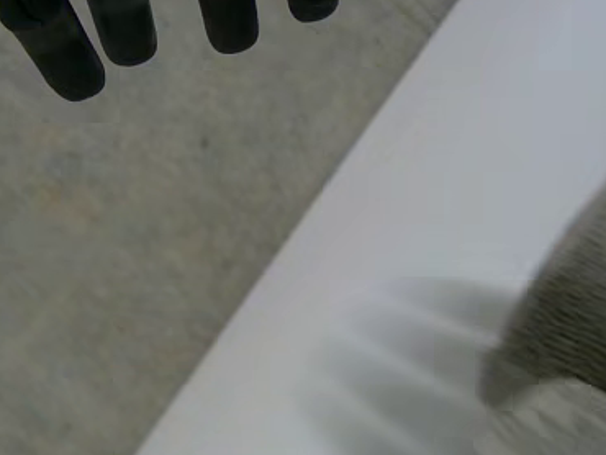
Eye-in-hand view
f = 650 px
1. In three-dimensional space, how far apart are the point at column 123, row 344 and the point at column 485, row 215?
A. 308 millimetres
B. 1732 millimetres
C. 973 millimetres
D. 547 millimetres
A
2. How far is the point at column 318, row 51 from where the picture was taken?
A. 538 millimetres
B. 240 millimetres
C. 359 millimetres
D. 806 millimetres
A
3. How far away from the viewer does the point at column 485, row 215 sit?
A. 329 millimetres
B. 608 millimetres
A
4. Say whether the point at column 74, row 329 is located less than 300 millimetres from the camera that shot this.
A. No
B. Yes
A
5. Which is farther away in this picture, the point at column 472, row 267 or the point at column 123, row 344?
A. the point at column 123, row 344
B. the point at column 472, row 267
A
